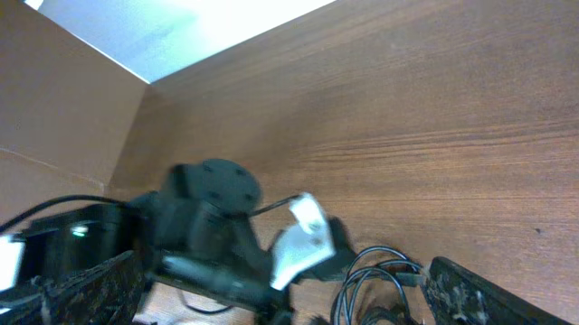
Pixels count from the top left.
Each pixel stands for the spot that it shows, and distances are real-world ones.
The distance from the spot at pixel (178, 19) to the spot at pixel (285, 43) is 32.1 centimeters.
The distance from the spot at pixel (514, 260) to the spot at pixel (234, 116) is 59.4 centimeters.
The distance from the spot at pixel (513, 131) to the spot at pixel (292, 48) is 48.9 centimeters.
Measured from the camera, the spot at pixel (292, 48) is 70.1 centimeters away.
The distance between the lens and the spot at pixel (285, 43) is 72.5 centimeters.
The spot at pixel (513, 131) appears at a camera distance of 36.9 centimeters.
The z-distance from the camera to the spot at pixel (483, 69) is 42.2 centimeters.
